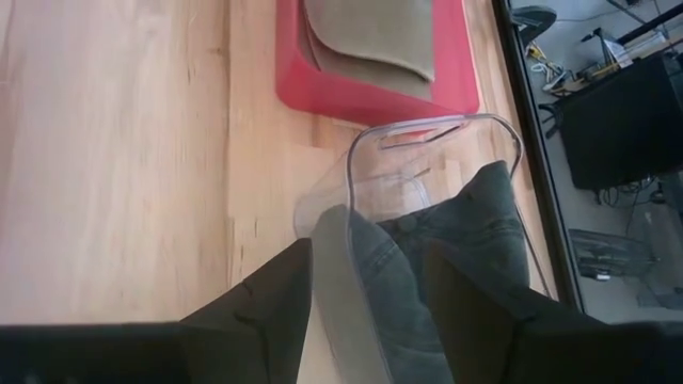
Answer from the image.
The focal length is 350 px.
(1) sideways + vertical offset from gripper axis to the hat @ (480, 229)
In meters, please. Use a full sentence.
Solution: Aligning the claw with the hat @ (480, 229) in the tool frame takes 0.096 m to the right and 0.061 m down.
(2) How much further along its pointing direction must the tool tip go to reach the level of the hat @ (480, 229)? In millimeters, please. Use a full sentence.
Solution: The forward offset of the hat @ (480, 229) from the gripper's fingertips along the tool axis is 139 mm.
